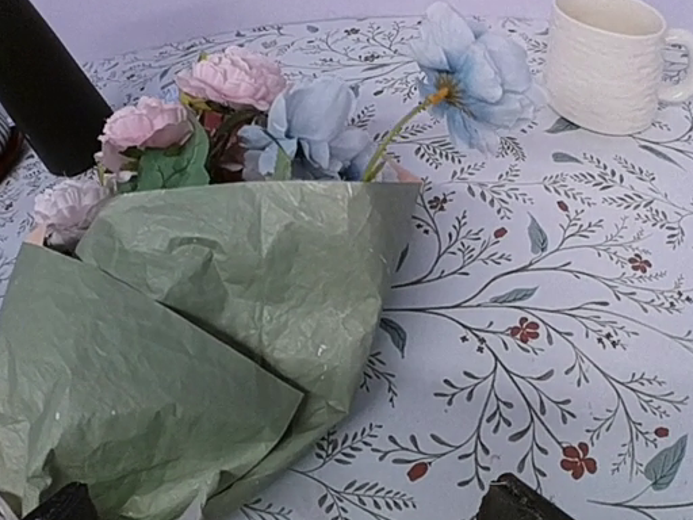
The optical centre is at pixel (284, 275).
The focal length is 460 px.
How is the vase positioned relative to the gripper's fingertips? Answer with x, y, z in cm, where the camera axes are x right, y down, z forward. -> (-23.4, -23.1, 29.1)
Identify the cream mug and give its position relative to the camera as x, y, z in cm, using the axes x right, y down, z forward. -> (22.3, -13.2, 24.8)
